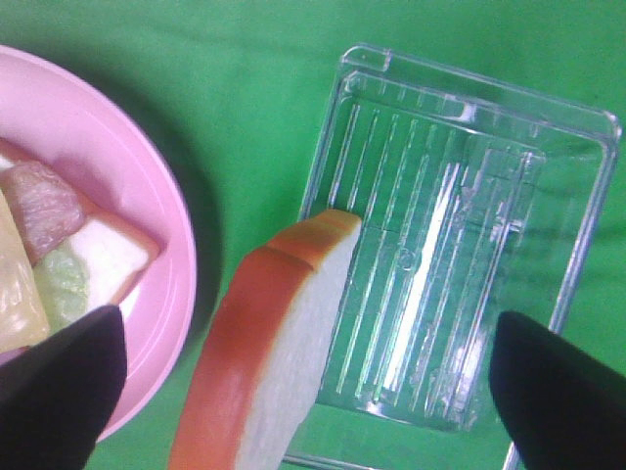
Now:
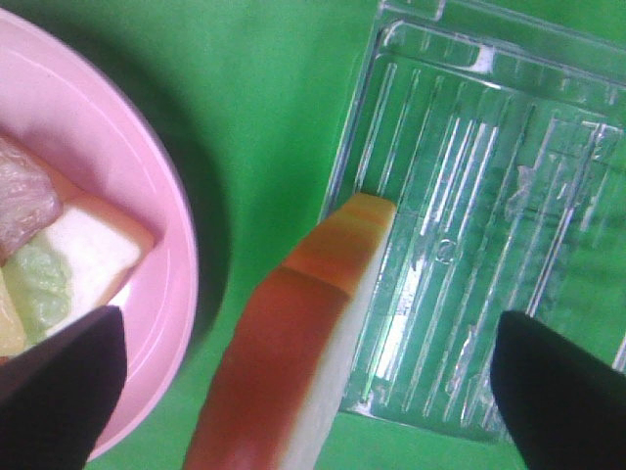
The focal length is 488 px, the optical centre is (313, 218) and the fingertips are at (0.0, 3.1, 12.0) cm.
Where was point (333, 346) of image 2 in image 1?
[302, 302]
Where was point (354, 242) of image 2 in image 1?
[320, 235]
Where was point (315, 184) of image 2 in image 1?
[294, 202]
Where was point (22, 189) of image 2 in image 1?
[54, 203]
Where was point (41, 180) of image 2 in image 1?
[69, 196]
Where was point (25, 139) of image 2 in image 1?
[54, 165]
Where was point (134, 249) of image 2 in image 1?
[143, 254]
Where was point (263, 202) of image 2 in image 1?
[251, 216]
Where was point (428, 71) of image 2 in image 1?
[385, 111]
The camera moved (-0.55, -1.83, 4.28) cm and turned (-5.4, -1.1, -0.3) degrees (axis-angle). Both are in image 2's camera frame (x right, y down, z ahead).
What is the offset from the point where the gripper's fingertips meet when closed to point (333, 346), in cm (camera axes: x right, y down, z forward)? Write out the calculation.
In image 1: (302, 302)
Lens distortion: small
Without the rotation = (302, 302) rotated by (5.4, 1.1, 0.3) degrees = (311, 255)
Parallax in y = 255 − 346 = -91 px
Pixels from centre = 255 − 218 = 37 px
Depth = (focal length × move down − pixels from centre × move ahead) ÷ parallax = (488 × (-1.83) − 37 × 4.28) ÷ (-91) = (-893.04 − 158.36) ÷ (-91) = -1051.4 ÷ (-91) = 11.6 cm
Right of the camera = (x − centre x) × depth ÷ focal length = (333 − 313) × 11.6 ÷ 488 = 0.5 cm
Down from the camera = (y − centre y) × depth ÷ focal length = (346 − 218) × 11.6 ÷ 488 = 3.0 cm
From the fingertips = (right, down, depth) − fingertips = (0.5, 3.0, 11.6) − (0.0, 3.1, 12.0) = (0.5, -0.1, -0.4) cm
Would closing now pinch that exact spot? yes
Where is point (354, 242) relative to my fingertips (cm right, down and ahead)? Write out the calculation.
In image 1: (320, 235)
Lens distortion: small
Without the rotation = (320, 235) rotated by (5.4, 1.1, 0.3) degrees = (329, 189)
Parallax in y = 189 − 242 = -53 px
Pixels from centre = 189 − 218 = -29 px
Depth = (focal length × move down − pixels from centre × move ahead) ÷ parallax = (488 × (-1.83) − (-29) × 4.28) ÷ (-53) = (-893.04 − (-124.12)) ÷ (-53) = -768.92 ÷ (-53) = 14.5 cm
Right of the camera = (x − centre x) × depth ÷ focal length = (354 − 313) × 14.5 ÷ 488 = 1.2 cm
Down from the camera = (y − centre y) × depth ÷ focal length = (242 − 218) × 14.5 ÷ 488 = 0.7 cm
From the fingertips = (right, down, depth) − fingertips = (1.2, 0.7, 14.5) − (0.0, 3.1, 12.0) = (1.2, -2.4, 2.5) cm
Would closing now pinch that exact spot? no
